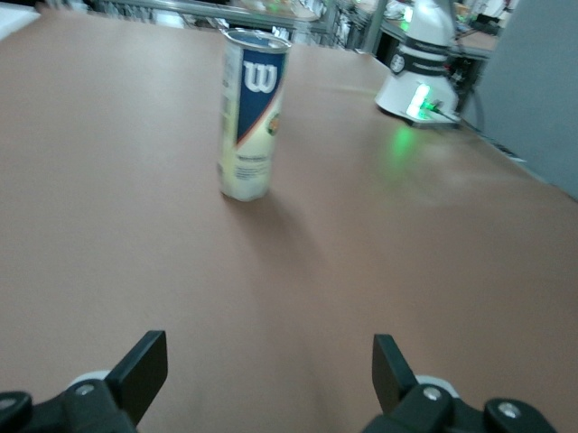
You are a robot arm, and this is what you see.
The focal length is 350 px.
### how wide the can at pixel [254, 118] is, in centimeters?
7.1 centimeters

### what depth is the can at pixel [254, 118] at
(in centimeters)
42.1 centimeters

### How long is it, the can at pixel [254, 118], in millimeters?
217 millimeters

